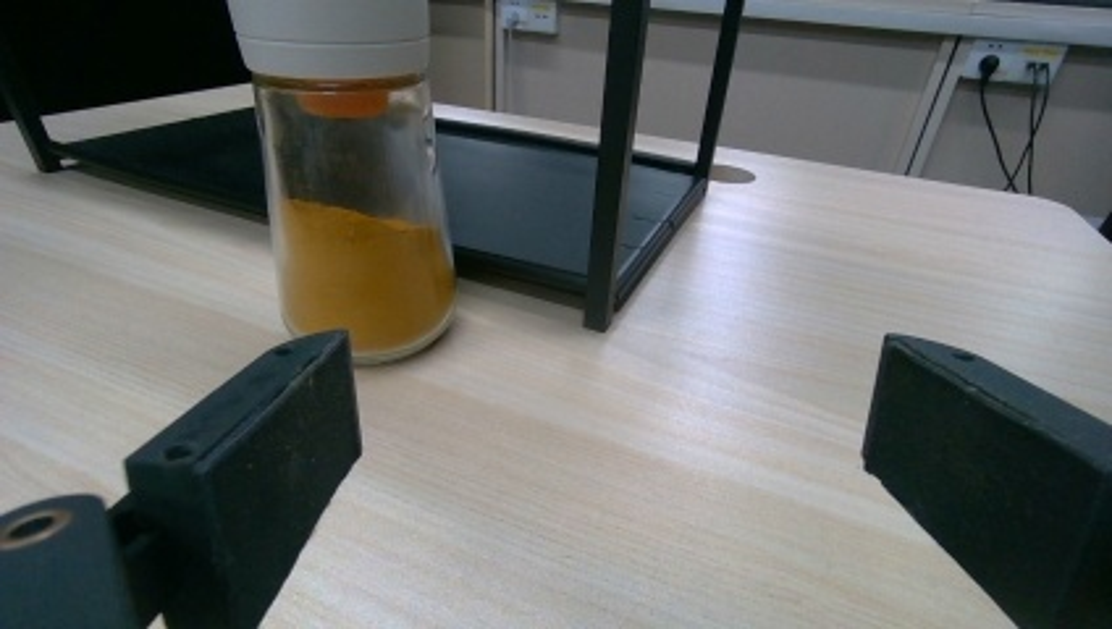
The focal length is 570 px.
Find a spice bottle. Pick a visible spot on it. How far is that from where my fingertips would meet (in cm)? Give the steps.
Where the fingertips would meet: at (600, 348), depth ≈ 11.2 cm
Spice bottle: at (337, 51), depth ≈ 19.1 cm
Forward = object depth - fingertip depth = 19.1 - 11.2 = 7.9 cm
Right of the fingertips ≈ -8.2 cm
Down from the fingertips ≈ -9.6 cm
Total distance = sqrt(forward^2 + right^2 + down^2) = sqrt(7.9^2 + (-8.2)^2 + (-9.6)^2) = 14.9 cm
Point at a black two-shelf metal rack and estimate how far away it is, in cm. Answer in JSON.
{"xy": [570, 210], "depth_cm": 37.5}
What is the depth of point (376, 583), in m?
0.161
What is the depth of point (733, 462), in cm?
21.0
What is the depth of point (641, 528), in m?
0.183
